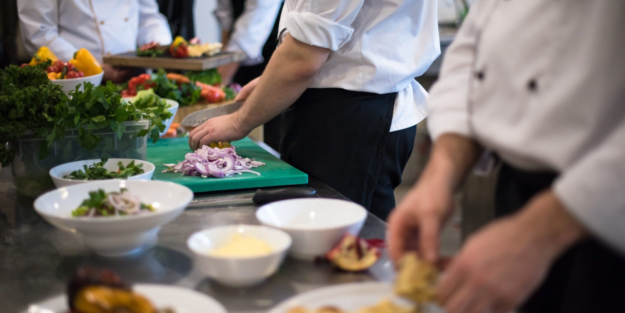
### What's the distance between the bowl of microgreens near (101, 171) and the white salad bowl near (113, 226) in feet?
1.1

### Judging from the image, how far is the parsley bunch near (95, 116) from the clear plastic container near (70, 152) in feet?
0.3

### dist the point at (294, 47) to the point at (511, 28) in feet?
1.9

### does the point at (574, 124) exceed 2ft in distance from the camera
Yes

